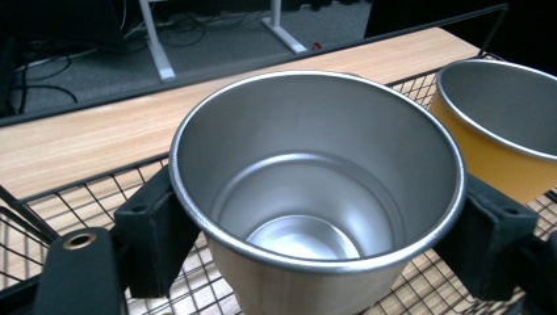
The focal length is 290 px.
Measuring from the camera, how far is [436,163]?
0.256 ft

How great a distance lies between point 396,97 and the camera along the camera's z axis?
3.49 inches

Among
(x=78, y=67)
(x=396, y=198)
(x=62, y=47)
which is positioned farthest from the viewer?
(x=62, y=47)

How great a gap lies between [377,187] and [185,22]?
1.98 meters

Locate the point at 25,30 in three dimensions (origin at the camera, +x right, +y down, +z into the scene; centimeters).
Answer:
(-117.8, -59.2, 132.0)

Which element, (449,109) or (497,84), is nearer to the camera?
(449,109)

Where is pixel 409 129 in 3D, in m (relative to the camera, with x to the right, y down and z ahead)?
(0.040, -0.009, 0.088)

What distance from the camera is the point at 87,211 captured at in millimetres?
216

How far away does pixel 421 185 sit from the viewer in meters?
0.09

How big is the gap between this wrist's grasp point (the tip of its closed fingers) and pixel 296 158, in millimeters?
9

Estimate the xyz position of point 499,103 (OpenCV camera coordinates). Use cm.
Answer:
(14.4, -3.6, 18.5)

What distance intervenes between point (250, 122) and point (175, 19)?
201.5 cm

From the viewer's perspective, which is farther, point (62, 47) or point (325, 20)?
point (325, 20)

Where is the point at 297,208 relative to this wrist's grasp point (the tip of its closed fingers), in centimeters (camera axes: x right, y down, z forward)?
(-0.1, 1.6, 1.7)

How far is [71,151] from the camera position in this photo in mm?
253

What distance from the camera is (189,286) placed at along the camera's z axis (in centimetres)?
18.5

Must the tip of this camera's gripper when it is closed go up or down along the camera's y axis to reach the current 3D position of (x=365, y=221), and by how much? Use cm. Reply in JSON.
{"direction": "down", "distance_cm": 1.8}

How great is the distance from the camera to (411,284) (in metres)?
0.19

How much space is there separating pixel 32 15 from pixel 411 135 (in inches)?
68.21

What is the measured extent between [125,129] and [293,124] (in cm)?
23.0

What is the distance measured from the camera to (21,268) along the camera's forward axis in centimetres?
18.6

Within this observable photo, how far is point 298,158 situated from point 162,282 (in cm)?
6.8

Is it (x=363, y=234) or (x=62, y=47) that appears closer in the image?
(x=363, y=234)

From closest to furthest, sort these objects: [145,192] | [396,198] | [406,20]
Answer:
[145,192] → [396,198] → [406,20]

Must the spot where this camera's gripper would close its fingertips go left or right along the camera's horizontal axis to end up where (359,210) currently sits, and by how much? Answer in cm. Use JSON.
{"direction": "right", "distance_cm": 2.3}

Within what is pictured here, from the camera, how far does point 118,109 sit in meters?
0.29
